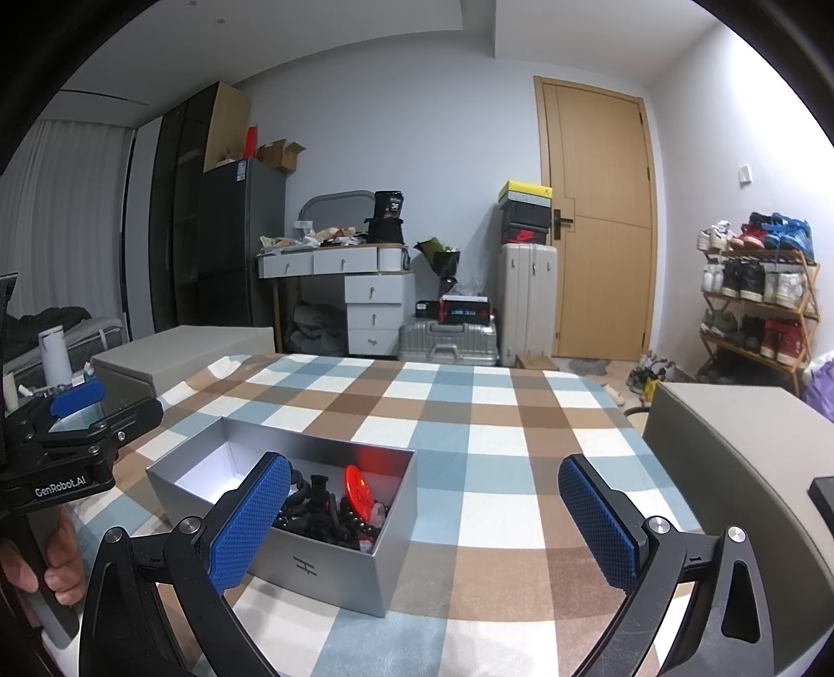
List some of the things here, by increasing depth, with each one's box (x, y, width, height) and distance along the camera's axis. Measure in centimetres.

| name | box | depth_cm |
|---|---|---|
| gray open box | [146, 418, 270, 199] | 19.3 |
| red plastic disc | [345, 465, 30, 56] | 19.6 |
| yellow box | [498, 180, 55, 22] | 150.4 |
| silver suitcase | [398, 319, 100, 47] | 151.8 |
| white suitcase | [498, 244, 59, 123] | 154.9 |
| wooden door | [539, 81, 116, 279] | 163.9 |
| white drawer cabinet | [313, 246, 64, 28] | 167.6 |
| white drawer cabinet | [259, 252, 54, 26] | 172.7 |
| cardboard box | [256, 139, 50, 34] | 181.2 |
| white drawer cabinet | [348, 325, 51, 30] | 182.5 |

